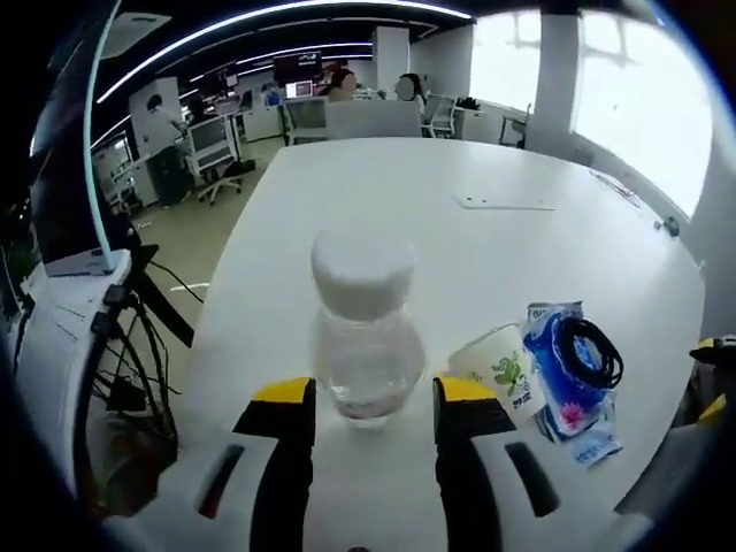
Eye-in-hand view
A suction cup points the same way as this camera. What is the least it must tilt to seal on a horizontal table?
Approximately 45 deg.
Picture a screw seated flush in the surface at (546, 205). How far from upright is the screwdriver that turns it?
Approximately 0 deg.
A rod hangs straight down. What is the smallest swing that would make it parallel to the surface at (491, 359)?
Approximately 59 deg.
